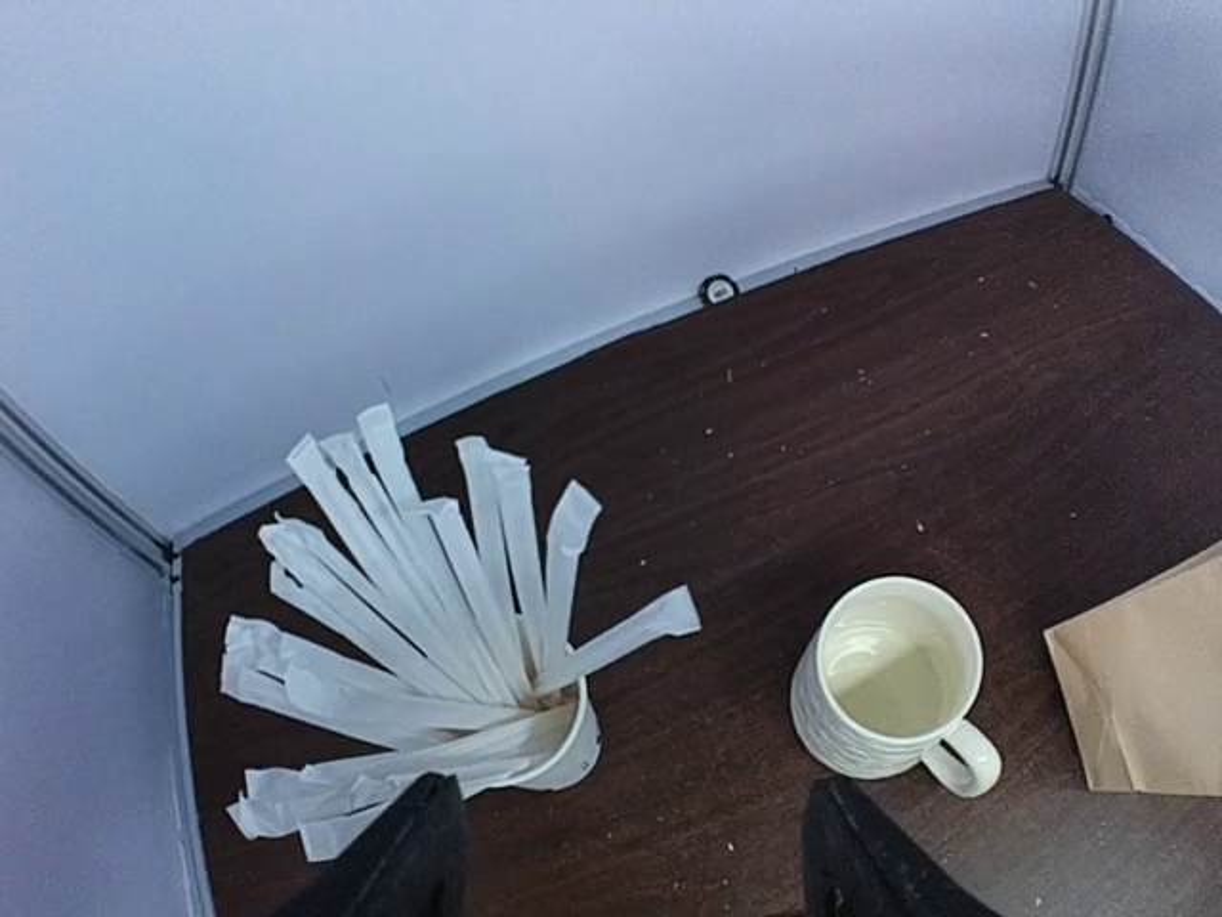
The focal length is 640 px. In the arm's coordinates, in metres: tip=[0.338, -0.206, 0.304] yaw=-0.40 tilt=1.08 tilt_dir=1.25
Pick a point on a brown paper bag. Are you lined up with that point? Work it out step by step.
Brown paper bag: pixel (1138, 660)
Spot straight below the gripper: (707, 871)
Gap right in the picture ≈ 0.242 m
Gap up in the picture ≈ 0.067 m
Picture right, in the arm's axes = (cos(yaw), sin(yaw)) = (cos(-0.40), sin(-0.40)) = (0.921, -0.389)
Picture up, in the arm's axes = (-sin(yaw), cos(yaw)) = (0.389, 0.921)
Move = gap right × picture right + gap up × picture up = 0.242 × (0.921, -0.389) + 0.067 × (0.389, 0.921) = (0.249, -0.032) m
Target = tip + move = (0.338, -0.206) + (0.249, -0.032) = (0.587, -0.238) m
Distance to move = √(0.249² + (-0.032)²) = 0.251 m
Lined up (within 0.02 m)? 0.251 ≥ 0.02, so no
